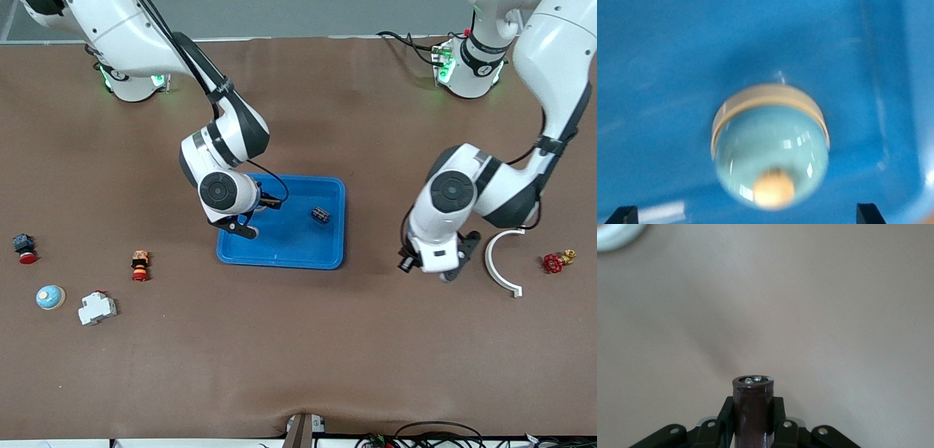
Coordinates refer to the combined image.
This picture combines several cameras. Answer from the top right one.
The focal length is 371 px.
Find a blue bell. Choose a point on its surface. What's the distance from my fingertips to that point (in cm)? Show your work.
Where the fingertips would meet: pixel (747, 212), depth ≈ 16.4 cm
Blue bell: pixel (771, 158), depth ≈ 17.4 cm
Ahead = object depth - fingertip depth = 17.4 - 16.4 = 1.0 cm
Right of the fingertips ≈ 1.0 cm
Down from the fingertips ≈ -2.2 cm
Distance = √(ahead² + right² + down²) = √(1.0² + 1.0² + (-2.2)²) = 2.6 cm
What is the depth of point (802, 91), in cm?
20.2
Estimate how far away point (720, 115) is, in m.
0.198
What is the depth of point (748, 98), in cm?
19.2
